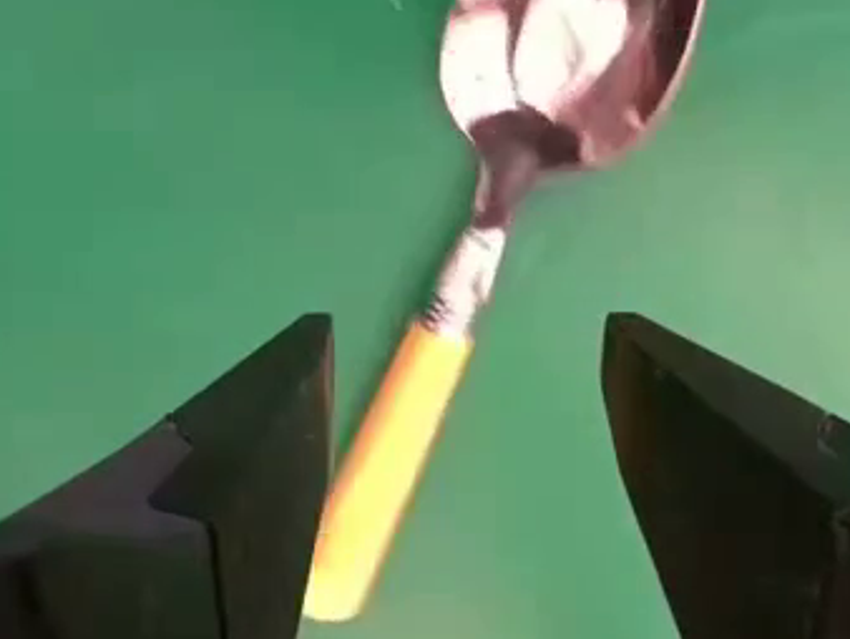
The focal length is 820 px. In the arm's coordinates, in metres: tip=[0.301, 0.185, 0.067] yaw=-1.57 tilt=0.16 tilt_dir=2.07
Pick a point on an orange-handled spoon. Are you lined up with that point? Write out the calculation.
Orange-handled spoon: pixel (476, 247)
Spot straight below the gripper: (507, 187)
Offset right in the picture ≈ -0.005 m
Offset up in the picture ≈ -0.016 m
Picture right, in the arm's axes = (cos(yaw), sin(yaw)) = (cos(-1.57), sin(-1.57)) = (0.001, -1.000)
Picture up, in the arm's axes = (-sin(yaw), cos(yaw)) = (1.000, 0.001)
Move = offset right × picture right + offset up × picture up = -0.005 × (0.001, -1.000) + (-0.016) × (1.000, 0.001) = (-0.016, 0.005) m
Goal = tip + move = (0.301, 0.185) + (-0.016, 0.005) = (0.285, 0.190) m
Length of the move = √((-0.016)² + 0.005²) = 0.017 m
Lined up (within 0.02 m)? 0.017 < 0.02, so yes
